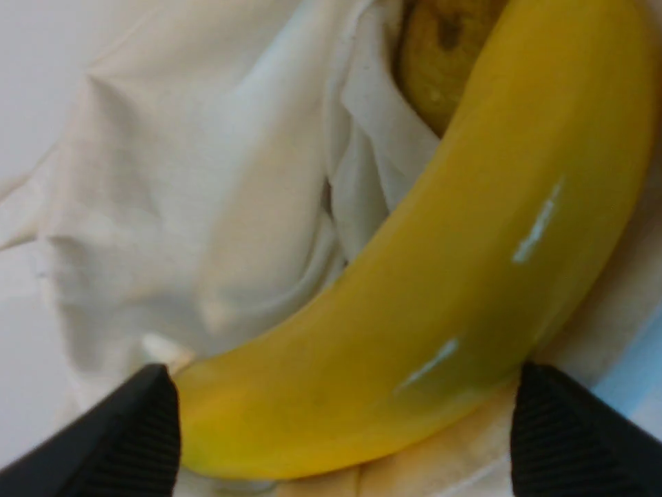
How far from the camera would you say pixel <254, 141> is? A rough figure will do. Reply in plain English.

Somewhere near 177 millimetres.

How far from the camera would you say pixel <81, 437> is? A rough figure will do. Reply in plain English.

Somewhere near 88 millimetres.

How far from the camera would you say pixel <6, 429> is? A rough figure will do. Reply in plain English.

Somewhere near 323 millimetres.

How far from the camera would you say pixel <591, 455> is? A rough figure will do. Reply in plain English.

Somewhere near 88 millimetres.

